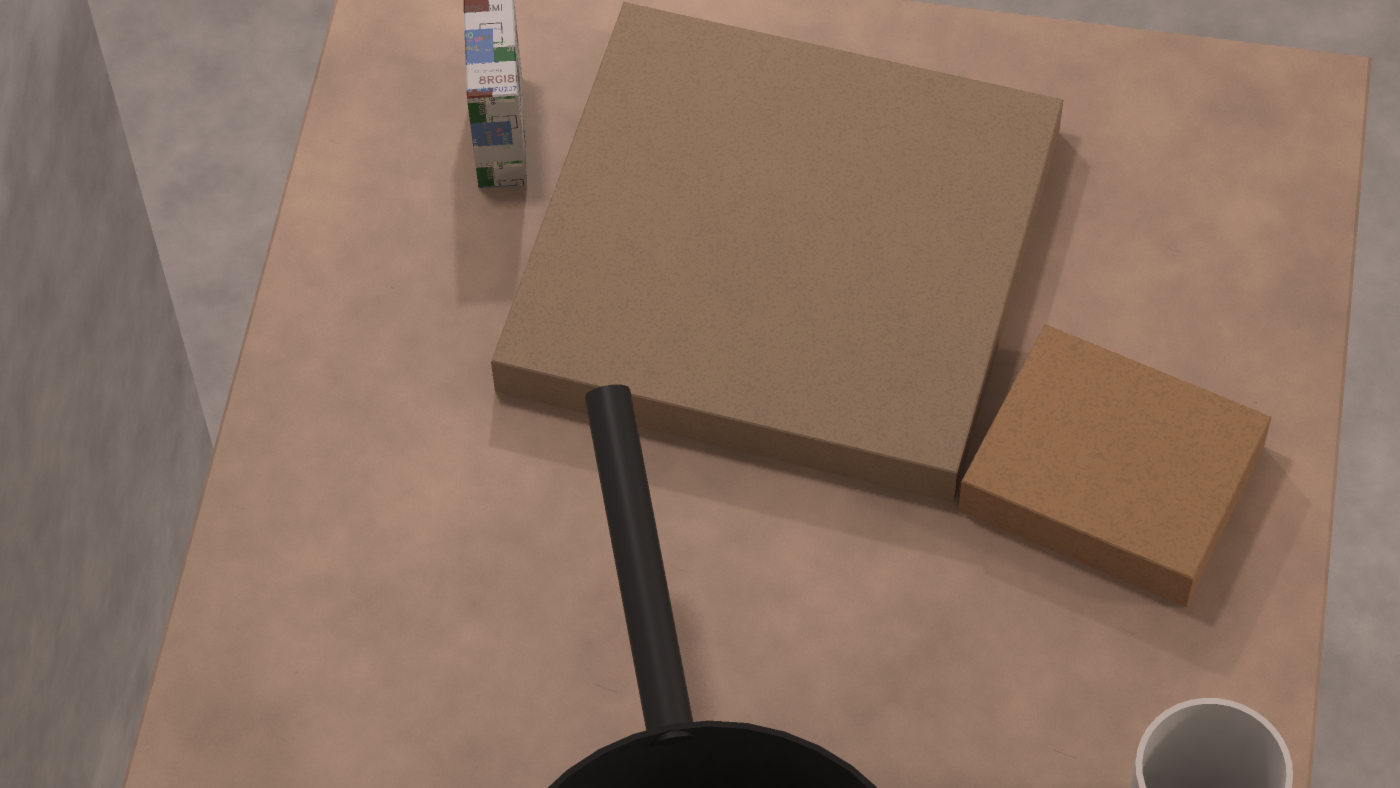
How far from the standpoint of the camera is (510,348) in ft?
5.80

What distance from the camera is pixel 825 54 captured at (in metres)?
1.86

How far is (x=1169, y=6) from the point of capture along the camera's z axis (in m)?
2.82

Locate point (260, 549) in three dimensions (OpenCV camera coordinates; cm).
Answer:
(-22.2, 7.8, 174.7)

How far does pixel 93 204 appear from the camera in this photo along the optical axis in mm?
2136

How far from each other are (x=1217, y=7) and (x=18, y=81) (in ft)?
3.92

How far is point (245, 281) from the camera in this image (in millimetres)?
2705

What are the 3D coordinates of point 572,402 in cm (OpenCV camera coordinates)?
(-6.5, 0.4, 177.7)

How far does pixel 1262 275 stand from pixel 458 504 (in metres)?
0.44

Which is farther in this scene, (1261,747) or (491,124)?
(491,124)

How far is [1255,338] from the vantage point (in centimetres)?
180.0

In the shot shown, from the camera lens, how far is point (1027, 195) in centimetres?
180.9

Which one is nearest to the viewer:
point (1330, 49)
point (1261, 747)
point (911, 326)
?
point (1261, 747)

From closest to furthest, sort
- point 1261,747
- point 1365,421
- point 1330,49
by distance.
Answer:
point 1261,747 → point 1365,421 → point 1330,49

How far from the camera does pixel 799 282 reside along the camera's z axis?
1784 millimetres

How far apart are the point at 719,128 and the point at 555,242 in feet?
0.36

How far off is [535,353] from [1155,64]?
1.275ft

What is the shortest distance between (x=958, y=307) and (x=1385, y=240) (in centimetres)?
101.8

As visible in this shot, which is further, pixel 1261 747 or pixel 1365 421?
pixel 1365 421

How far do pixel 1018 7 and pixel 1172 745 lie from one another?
4.264 ft

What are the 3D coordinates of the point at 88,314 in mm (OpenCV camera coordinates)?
(-381, -50, 2158)

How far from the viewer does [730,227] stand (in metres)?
1.80
